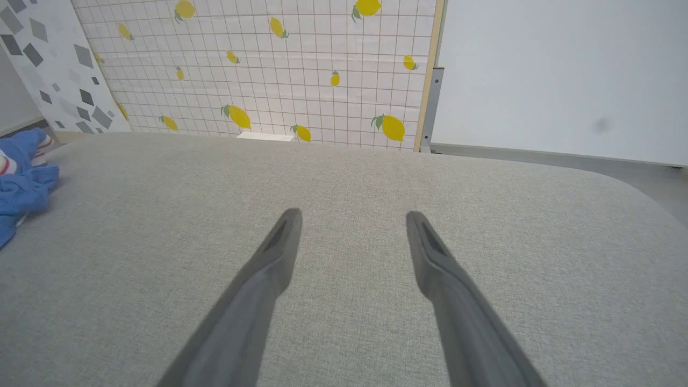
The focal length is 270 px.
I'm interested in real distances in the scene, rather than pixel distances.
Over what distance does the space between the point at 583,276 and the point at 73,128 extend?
175.3 centimetres

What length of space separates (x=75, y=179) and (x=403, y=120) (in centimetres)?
75.7

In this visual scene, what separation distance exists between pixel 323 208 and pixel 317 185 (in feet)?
0.146

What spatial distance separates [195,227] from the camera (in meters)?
0.269

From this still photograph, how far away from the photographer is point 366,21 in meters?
0.689

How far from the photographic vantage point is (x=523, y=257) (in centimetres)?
25.2

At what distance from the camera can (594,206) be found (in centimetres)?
31.8

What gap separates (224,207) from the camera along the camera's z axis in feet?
0.969

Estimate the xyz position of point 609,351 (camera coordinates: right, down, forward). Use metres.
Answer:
(0.199, 0.118, 0.187)

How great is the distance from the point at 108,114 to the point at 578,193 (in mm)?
1501

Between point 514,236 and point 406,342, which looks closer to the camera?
point 406,342

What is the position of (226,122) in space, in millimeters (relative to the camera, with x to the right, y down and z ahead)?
(-432, -260, 966)

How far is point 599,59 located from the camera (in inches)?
29.44

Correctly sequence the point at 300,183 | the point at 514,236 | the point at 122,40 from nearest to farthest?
the point at 514,236 < the point at 300,183 < the point at 122,40

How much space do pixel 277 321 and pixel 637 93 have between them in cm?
118.9

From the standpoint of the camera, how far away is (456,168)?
377 mm

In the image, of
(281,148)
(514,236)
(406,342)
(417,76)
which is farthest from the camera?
(417,76)

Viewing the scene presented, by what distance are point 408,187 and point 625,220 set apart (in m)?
0.259

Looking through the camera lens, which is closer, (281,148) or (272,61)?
(281,148)

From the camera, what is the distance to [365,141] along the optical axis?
2.910ft

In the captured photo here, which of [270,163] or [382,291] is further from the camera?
[270,163]

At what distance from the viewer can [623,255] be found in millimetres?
258

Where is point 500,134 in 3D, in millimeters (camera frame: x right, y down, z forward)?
(560, -209, 939)
